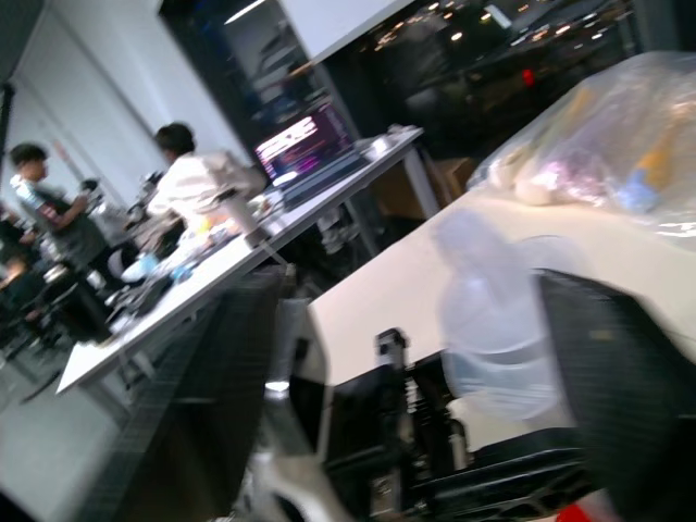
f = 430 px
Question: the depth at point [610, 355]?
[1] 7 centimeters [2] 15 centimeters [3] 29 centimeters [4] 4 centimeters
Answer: 1

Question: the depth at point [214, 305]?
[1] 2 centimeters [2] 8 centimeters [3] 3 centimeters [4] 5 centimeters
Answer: 2

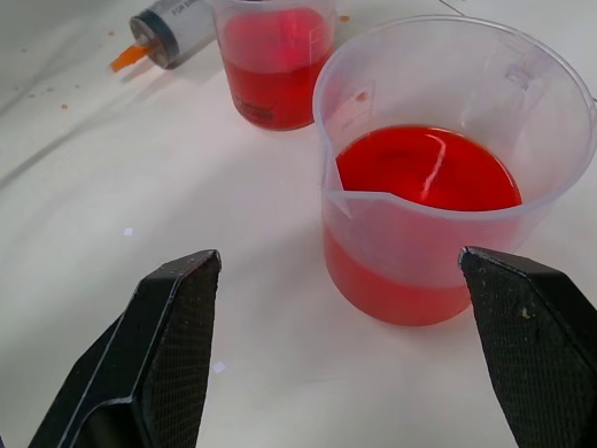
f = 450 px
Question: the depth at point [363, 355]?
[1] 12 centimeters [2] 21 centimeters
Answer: 2

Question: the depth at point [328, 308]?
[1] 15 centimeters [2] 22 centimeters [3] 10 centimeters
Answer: 2

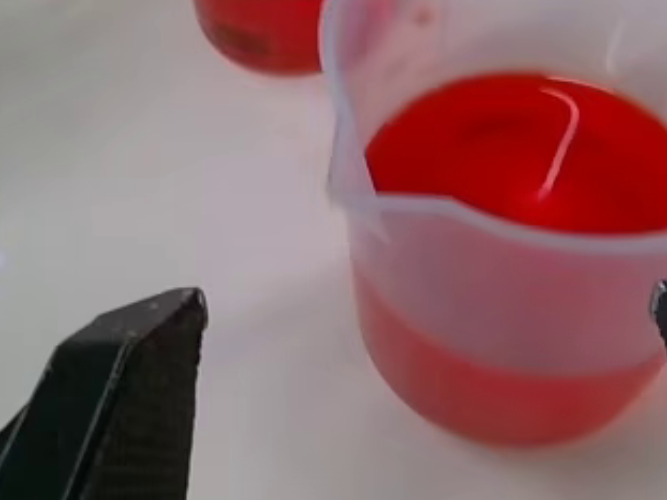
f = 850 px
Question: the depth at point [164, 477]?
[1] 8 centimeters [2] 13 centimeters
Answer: 1

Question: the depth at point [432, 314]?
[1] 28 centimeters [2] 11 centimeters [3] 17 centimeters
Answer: 3

